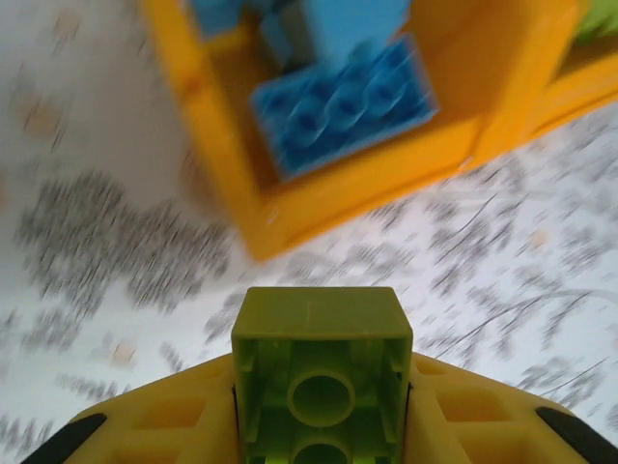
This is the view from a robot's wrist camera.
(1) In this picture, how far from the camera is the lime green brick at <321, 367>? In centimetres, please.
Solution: 7.0 centimetres.
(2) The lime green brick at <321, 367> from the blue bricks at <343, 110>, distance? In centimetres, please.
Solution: 9.7 centimetres.
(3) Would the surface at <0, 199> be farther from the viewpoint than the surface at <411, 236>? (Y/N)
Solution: N.
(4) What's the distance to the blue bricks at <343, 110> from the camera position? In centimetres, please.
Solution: 13.7 centimetres.
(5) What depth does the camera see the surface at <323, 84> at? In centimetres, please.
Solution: 13.5 centimetres.
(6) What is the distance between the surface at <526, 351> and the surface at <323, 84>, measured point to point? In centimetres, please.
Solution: 18.6 centimetres.
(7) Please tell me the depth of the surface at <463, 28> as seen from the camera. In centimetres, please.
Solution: 13.0 centimetres.
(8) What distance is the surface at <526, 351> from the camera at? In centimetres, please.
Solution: 21.3 centimetres.
